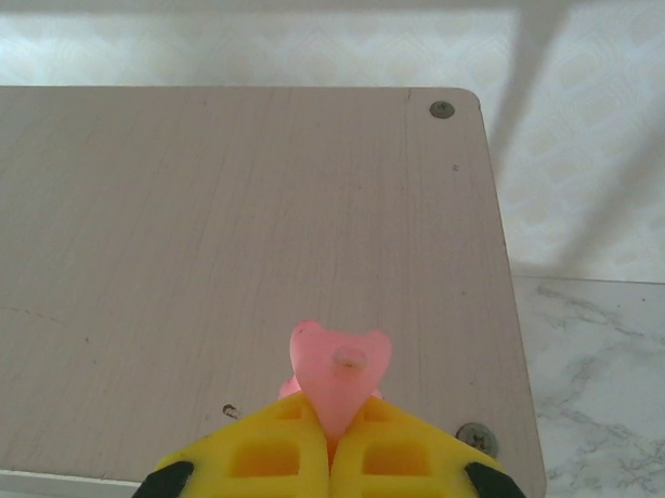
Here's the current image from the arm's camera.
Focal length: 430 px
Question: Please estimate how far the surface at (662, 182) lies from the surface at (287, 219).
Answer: 39.8 centimeters

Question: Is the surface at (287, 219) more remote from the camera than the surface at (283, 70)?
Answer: No

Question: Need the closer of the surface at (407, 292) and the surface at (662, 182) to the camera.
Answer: The surface at (407, 292)

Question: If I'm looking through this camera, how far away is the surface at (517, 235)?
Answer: 48.8 centimeters

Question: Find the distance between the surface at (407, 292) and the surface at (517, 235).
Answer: 37.7 centimeters

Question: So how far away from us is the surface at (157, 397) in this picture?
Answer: 14.2 centimeters

